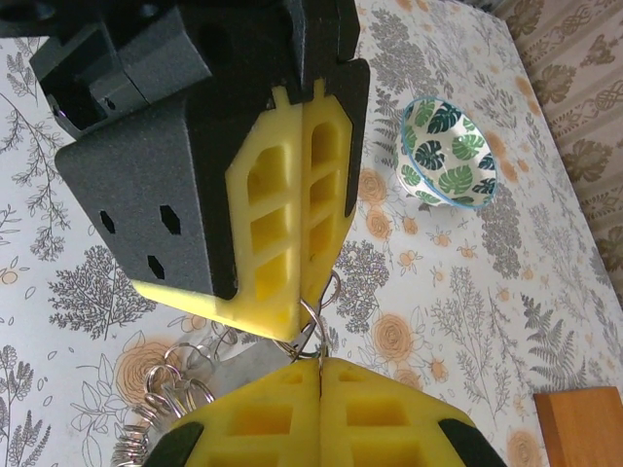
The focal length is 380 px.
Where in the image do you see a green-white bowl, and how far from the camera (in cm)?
(446, 151), 42.2 cm

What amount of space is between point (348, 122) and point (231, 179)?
0.122 feet

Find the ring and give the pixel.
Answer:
(314, 326)

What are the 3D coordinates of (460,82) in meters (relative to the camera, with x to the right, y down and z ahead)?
(0.205, -0.212, 0.529)

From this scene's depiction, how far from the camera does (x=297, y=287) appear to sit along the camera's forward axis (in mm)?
91

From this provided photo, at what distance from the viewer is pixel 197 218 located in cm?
6.0

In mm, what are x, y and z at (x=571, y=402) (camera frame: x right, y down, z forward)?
(260, 170, 378)

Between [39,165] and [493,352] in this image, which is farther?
[493,352]

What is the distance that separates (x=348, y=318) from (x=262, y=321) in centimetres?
24.2

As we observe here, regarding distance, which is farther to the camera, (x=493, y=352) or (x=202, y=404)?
(x=493, y=352)

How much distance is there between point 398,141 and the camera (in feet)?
1.18

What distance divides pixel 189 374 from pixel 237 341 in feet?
0.12

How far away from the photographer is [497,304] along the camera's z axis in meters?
0.40

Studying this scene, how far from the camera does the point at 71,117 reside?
0.09 meters

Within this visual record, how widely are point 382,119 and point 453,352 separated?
25.6cm

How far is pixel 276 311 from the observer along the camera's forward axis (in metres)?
0.09

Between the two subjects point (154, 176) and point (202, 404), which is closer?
point (154, 176)

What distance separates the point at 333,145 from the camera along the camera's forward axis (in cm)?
8.8

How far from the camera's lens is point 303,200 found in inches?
3.19
